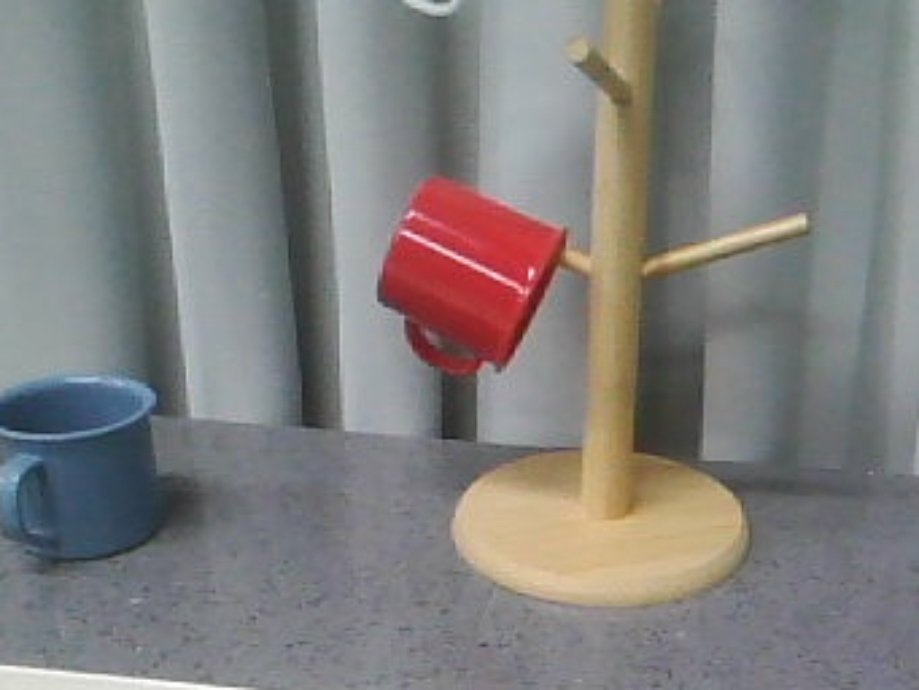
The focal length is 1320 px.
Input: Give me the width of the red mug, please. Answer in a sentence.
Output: The red mug has a width of 7.0cm.
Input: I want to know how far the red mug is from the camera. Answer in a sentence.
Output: Looking through the camera, the red mug is about 59.7cm away.
